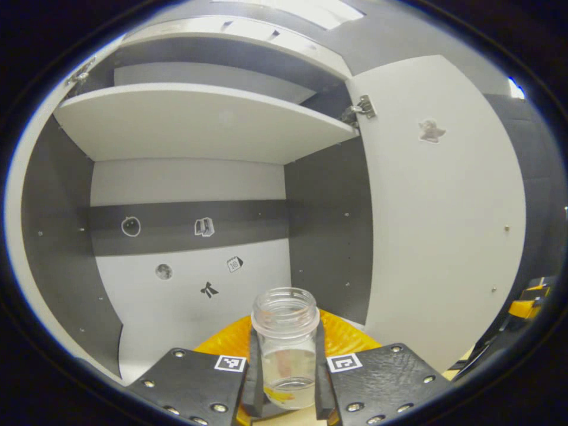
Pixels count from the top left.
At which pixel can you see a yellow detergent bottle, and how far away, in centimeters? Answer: not visible
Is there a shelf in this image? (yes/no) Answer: yes
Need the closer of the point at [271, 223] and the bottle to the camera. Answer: the bottle
